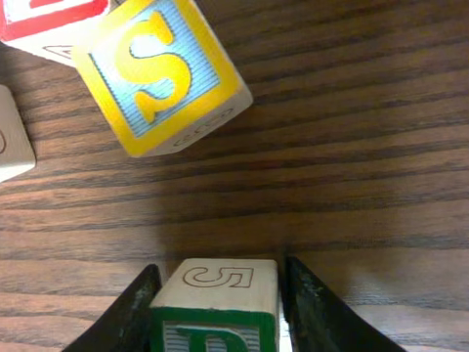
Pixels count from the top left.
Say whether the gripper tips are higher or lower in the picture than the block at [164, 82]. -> lower
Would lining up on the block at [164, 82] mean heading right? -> no
